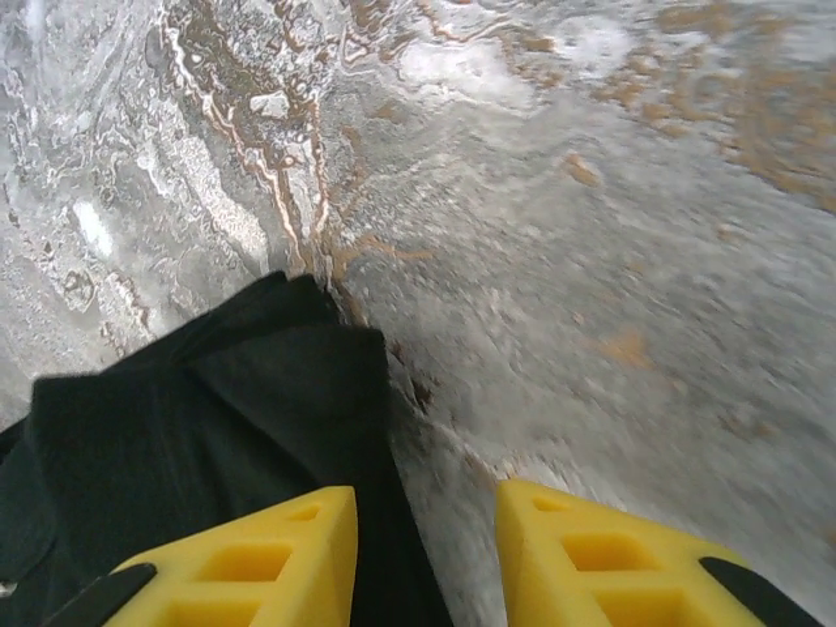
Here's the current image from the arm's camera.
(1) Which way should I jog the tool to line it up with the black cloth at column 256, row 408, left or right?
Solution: left
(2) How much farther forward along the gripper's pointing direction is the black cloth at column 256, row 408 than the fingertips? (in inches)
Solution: 1.1
